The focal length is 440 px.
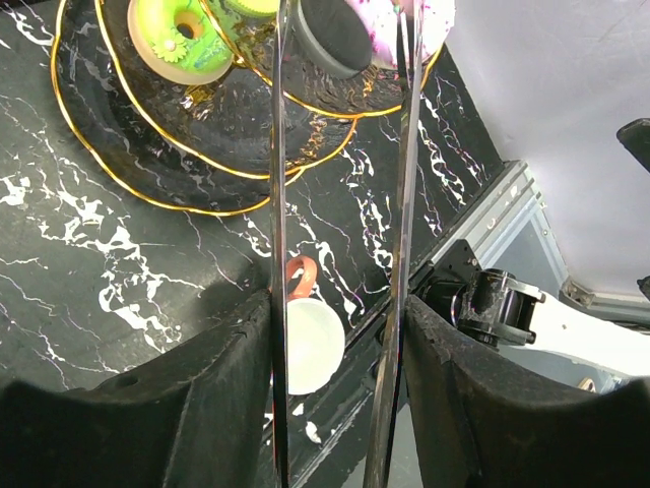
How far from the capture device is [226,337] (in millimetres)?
102

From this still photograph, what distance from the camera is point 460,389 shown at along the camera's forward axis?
0.073 m

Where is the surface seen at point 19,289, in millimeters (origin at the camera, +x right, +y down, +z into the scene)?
(-242, 36, 355)

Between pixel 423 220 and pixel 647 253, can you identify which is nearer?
pixel 423 220

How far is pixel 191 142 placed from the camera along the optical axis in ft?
0.956

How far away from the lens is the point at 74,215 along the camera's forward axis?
37.4 centimetres

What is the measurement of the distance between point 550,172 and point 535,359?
288 mm

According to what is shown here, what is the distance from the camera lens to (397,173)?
55.9 centimetres

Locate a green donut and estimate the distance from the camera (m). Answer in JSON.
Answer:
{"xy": [178, 36], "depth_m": 0.277}

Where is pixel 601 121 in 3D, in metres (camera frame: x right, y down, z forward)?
(0.361, -0.160, 0.554)

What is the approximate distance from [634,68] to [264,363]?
1.884 ft

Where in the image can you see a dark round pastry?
(332, 31)

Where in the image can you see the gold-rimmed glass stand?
(104,132)

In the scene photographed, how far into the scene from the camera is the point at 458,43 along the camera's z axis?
1.996ft

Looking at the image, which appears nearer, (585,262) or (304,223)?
(304,223)

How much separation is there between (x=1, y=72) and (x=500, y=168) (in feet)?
2.008

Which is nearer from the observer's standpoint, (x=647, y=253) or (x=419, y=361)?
(x=419, y=361)

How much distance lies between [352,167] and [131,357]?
308mm

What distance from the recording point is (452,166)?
2.007ft

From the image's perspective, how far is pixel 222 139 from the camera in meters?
0.308
